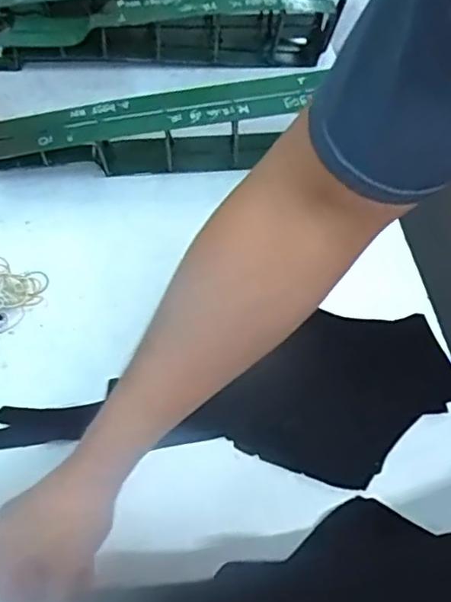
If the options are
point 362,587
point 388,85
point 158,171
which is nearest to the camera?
point 388,85

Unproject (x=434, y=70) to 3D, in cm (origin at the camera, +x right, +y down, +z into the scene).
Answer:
(8.7, -9.6, 25.6)

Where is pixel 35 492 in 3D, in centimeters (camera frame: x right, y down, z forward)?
(-13.9, 14.0, 42.6)

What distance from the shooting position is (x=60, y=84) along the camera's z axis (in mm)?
863

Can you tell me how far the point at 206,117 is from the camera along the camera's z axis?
728 millimetres

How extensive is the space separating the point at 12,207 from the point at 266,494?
0.461 metres

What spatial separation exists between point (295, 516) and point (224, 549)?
7.5 cm

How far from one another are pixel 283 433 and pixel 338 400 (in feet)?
0.221

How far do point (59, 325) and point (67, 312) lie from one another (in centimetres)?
1.7

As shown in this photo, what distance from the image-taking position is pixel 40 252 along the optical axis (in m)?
0.704

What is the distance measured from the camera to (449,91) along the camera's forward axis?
0.259 m

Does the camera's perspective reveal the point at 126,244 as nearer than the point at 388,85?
No

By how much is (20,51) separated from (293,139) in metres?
0.654

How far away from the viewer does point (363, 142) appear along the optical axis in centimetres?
29.9

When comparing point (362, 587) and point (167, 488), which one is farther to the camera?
point (167, 488)

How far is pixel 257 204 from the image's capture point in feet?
1.251

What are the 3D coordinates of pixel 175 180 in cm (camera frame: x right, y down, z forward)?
(-6.6, -15.6, 77.0)

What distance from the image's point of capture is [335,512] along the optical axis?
571 millimetres

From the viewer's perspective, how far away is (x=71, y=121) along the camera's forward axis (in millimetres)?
736

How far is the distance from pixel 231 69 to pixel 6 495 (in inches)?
25.56

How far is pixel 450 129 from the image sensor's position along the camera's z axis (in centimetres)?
27.4

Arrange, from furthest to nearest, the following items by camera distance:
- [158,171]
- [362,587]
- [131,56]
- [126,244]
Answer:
1. [131,56]
2. [158,171]
3. [126,244]
4. [362,587]

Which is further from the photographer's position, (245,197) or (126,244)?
(126,244)
